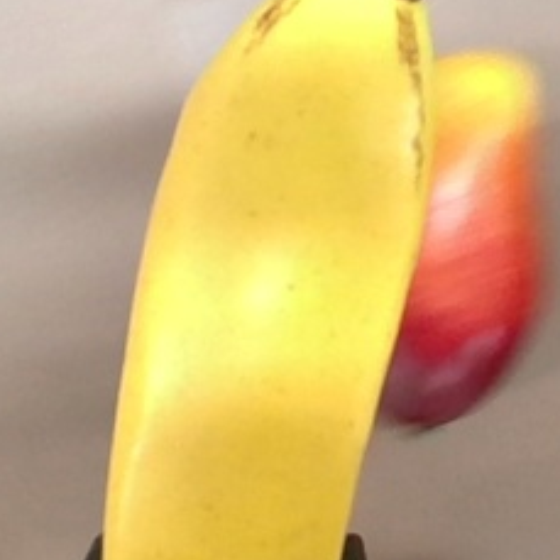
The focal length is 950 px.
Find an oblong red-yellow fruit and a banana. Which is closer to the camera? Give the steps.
Oblong red-yellow fruit: pixel (480, 282), depth: about 28.2 cm
Banana: pixel (284, 233), depth: about 11.5 cm
Depths: 11.5 < 28.2
Closer to the camera: banana
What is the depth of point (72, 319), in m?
0.328
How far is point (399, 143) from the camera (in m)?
0.115
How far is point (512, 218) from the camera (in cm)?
28.4
